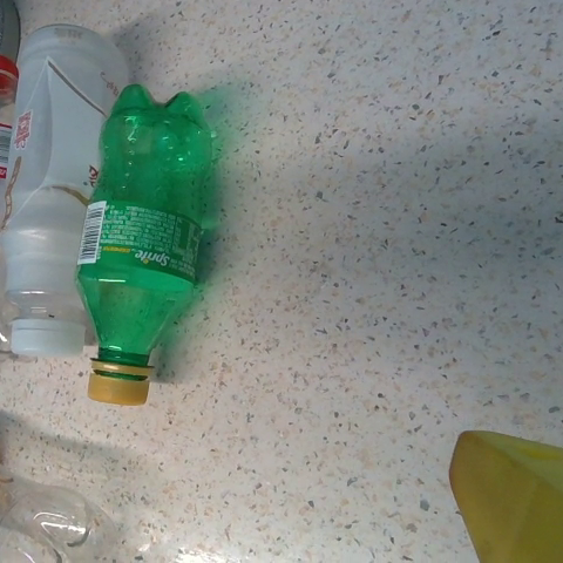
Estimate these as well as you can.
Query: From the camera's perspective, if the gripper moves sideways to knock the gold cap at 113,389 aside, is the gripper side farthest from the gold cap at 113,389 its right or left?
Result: right
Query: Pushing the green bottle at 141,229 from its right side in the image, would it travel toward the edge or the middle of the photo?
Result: the edge
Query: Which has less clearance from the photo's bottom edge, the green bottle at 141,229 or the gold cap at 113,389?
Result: the gold cap
